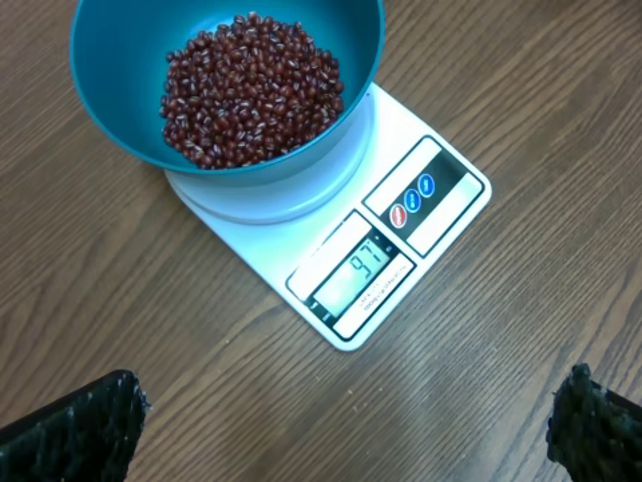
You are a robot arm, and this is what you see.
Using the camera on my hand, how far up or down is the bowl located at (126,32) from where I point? Up 72 millimeters.
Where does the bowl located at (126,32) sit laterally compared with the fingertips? Left 138 millimeters.
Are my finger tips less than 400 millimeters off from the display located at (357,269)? Yes.
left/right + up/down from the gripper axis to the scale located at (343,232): Left 8 millimeters; down 46 millimeters.
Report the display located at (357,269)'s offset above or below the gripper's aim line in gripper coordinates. Down 66 millimeters.
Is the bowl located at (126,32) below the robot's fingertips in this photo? No.
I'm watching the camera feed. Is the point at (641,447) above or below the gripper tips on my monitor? Below.
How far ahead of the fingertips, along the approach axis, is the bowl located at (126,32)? Around 218 millimeters.
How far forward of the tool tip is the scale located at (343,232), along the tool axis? Around 185 millimeters.
